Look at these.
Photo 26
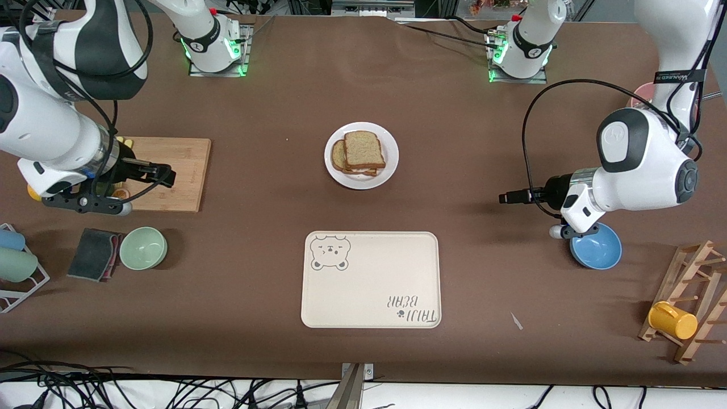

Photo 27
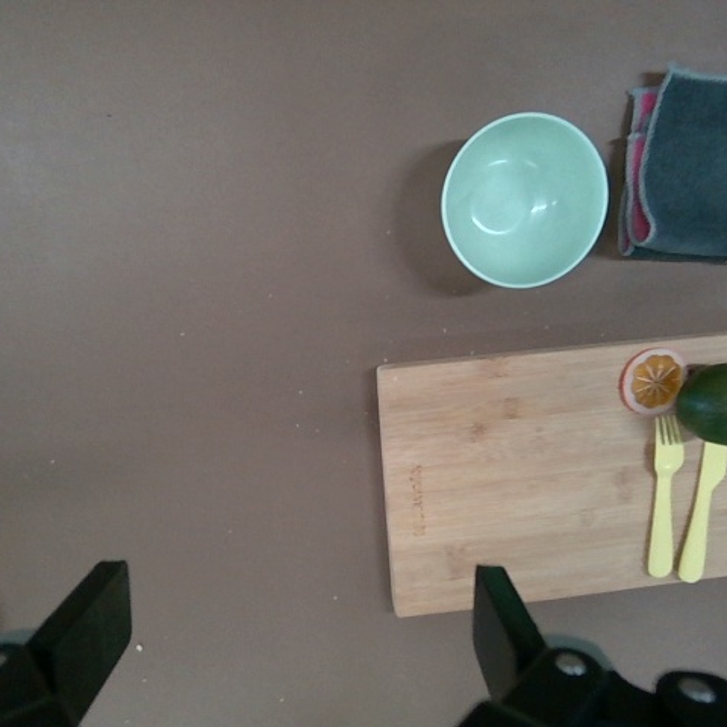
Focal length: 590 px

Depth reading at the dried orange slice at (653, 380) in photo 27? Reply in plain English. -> I'd say 489mm.
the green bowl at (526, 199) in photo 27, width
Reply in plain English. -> I'd estimate 117mm.
